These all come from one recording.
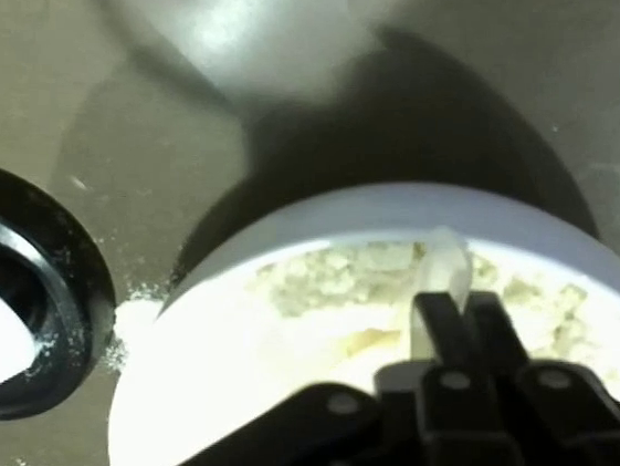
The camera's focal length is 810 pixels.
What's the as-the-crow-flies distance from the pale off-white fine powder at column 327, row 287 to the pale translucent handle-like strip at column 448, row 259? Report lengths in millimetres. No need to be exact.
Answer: 29
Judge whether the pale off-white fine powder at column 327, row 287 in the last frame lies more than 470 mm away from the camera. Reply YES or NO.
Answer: NO
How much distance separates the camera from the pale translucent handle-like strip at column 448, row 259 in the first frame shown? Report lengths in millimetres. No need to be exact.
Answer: 178
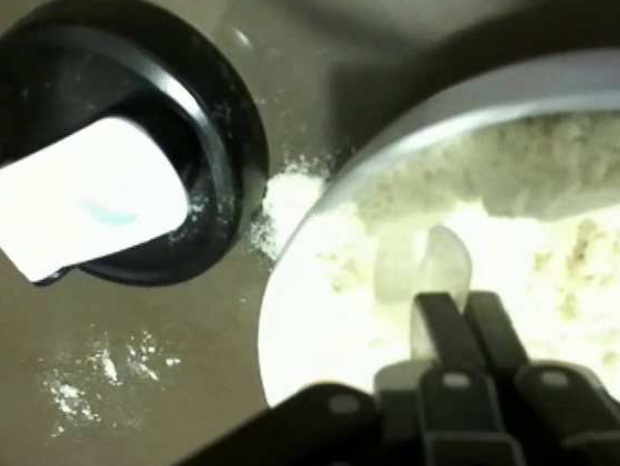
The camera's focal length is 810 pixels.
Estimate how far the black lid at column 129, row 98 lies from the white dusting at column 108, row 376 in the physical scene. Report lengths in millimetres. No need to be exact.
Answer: 155
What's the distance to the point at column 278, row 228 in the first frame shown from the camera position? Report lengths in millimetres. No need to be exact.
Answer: 194
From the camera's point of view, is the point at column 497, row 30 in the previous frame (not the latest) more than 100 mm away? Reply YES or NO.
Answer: YES
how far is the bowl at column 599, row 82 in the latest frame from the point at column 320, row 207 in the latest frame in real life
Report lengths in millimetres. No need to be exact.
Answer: 62
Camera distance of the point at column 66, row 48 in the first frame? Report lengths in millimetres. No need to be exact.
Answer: 239
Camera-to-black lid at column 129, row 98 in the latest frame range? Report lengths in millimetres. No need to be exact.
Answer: 226
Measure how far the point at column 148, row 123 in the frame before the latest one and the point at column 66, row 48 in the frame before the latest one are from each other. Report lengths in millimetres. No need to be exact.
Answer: 31
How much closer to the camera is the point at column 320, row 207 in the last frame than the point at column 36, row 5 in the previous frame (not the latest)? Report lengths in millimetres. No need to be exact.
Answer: 57
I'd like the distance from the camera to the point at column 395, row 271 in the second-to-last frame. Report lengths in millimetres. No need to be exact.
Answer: 185
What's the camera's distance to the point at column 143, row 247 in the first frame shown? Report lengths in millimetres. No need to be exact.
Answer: 269
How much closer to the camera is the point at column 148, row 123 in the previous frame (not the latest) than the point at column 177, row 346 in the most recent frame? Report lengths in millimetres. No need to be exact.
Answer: 71
